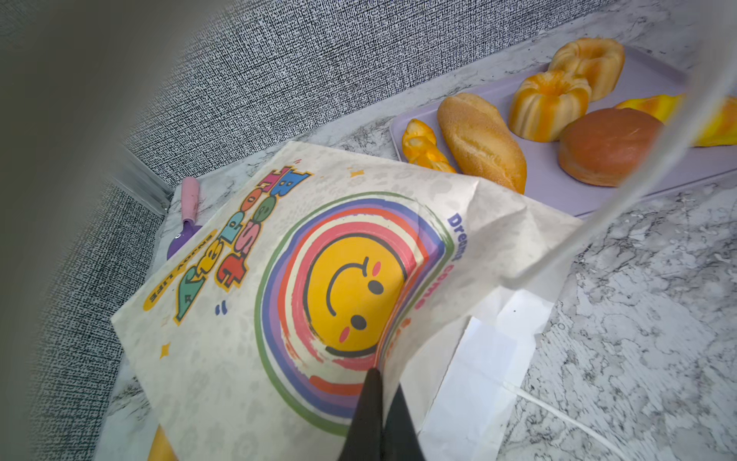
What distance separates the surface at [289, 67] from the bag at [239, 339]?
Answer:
46 cm
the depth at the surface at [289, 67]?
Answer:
46 cm
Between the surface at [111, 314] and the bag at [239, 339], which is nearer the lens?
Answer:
the bag at [239, 339]
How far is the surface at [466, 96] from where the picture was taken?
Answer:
36 cm
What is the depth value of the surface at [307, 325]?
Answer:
14 cm
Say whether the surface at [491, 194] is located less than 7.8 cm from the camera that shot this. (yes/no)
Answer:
no
